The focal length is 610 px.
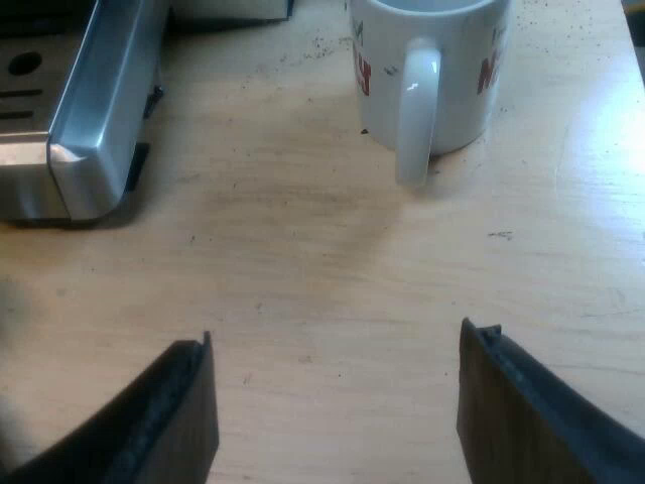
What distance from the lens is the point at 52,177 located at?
31.1 centimetres

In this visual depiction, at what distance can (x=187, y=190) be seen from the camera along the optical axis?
1.168 ft

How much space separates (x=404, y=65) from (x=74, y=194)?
0.18 m

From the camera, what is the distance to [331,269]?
1.044 feet

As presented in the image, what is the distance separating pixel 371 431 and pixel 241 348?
0.245 feet

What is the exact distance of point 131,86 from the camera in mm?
346

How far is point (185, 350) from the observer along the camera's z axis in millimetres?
106

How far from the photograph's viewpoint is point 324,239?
0.33 meters

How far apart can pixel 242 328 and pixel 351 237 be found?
0.245 ft

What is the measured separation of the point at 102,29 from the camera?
351mm

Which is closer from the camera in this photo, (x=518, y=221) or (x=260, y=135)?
(x=518, y=221)

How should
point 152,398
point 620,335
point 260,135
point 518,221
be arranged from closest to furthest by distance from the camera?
point 152,398 → point 620,335 → point 518,221 → point 260,135

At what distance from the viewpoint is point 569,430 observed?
0.08 meters

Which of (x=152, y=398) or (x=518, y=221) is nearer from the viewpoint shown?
(x=152, y=398)

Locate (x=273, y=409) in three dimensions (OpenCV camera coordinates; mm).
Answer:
(-26, 72, 282)

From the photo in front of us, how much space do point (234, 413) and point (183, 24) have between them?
0.28 meters

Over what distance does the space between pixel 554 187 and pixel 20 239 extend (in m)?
0.30

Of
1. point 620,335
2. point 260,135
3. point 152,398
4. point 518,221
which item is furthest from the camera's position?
point 260,135

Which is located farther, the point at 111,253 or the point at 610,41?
the point at 610,41

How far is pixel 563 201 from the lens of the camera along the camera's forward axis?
0.33 metres

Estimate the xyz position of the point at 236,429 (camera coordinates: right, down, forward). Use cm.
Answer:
(-4.3, 8.0, 27.9)

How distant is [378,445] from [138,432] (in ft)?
0.66

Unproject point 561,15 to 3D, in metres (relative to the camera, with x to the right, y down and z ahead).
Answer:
(0.150, -0.154, 0.404)
